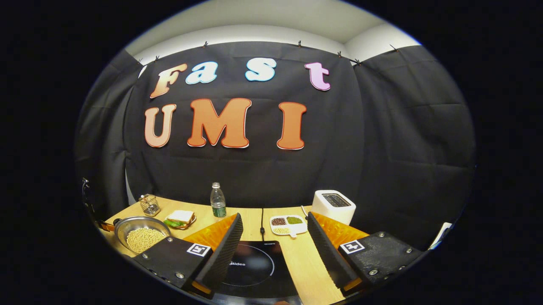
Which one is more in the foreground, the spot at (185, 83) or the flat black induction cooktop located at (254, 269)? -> The flat black induction cooktop located at (254, 269).
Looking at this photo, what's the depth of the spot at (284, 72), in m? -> 0.66 m.
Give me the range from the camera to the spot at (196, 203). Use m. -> 0.75 m.
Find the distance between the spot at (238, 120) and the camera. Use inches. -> 27 in.
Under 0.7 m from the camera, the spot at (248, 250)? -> Yes.
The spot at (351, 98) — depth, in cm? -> 72 cm.
